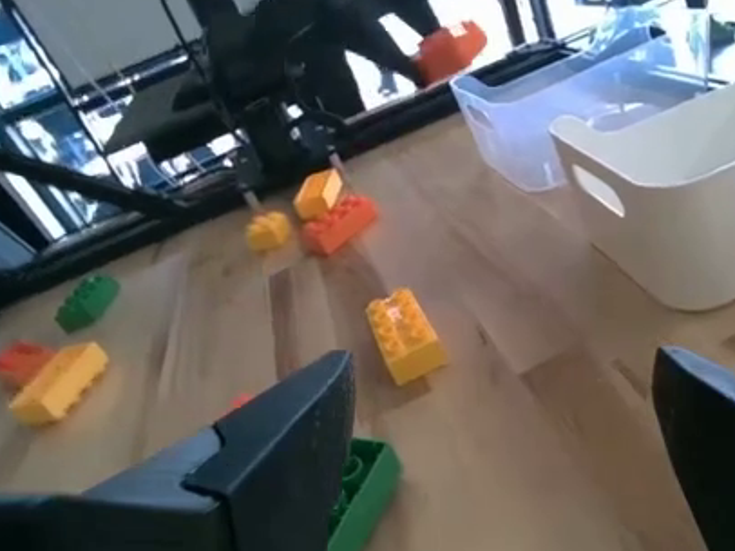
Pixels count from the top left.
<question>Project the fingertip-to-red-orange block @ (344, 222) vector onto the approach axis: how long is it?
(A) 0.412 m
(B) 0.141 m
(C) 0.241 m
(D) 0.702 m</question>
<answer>(A) 0.412 m</answer>
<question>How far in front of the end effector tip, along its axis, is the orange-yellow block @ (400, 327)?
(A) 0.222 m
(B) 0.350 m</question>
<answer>(A) 0.222 m</answer>
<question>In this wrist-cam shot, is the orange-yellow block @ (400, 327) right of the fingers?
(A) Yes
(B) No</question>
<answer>(B) No</answer>
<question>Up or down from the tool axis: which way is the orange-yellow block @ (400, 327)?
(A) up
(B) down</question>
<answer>(B) down</answer>
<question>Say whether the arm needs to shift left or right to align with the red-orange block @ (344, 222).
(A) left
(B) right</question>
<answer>(A) left</answer>
